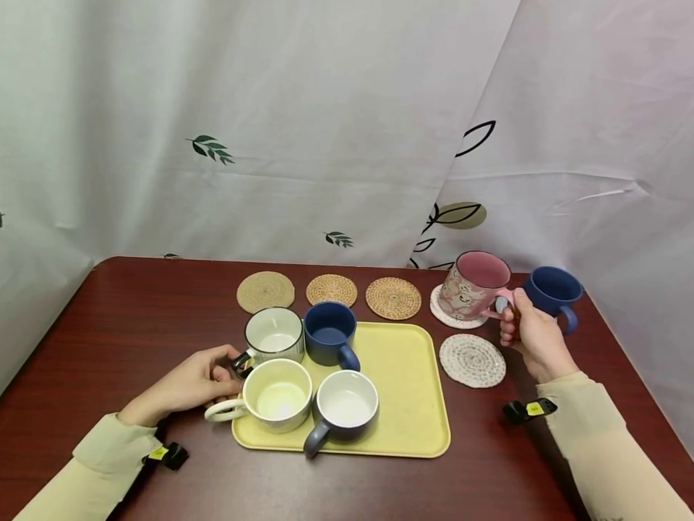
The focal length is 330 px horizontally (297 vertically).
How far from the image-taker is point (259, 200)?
55.1cm

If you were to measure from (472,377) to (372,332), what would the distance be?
0.572 ft

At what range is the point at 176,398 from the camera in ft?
1.367

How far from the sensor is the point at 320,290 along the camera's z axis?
2.109 feet

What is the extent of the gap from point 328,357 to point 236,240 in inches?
11.77

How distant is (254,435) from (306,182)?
0.418 meters

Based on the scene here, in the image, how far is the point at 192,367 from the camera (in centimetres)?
44.9

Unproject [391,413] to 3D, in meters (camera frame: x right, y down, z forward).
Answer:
(0.065, 0.250, 0.495)

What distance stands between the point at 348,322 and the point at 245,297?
8.52 inches

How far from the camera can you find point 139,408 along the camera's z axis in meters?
0.398

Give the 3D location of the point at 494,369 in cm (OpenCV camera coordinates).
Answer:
(23.7, 19.5, 55.2)

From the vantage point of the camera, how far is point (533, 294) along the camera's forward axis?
0.569 m

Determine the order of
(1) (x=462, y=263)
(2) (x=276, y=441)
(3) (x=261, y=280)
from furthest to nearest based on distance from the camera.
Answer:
(3) (x=261, y=280)
(1) (x=462, y=263)
(2) (x=276, y=441)

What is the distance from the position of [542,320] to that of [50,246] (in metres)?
0.772

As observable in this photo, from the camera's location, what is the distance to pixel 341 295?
0.641 m

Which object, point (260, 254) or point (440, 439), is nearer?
point (440, 439)

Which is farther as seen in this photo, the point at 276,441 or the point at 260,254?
the point at 260,254

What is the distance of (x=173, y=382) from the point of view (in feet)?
1.399

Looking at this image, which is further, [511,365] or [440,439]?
[511,365]

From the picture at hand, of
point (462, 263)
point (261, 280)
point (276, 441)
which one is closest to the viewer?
point (276, 441)

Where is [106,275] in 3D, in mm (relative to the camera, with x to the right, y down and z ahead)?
(-480, 33, 636)

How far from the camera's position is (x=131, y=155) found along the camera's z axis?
47.1 centimetres

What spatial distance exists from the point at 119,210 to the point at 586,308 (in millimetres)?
861
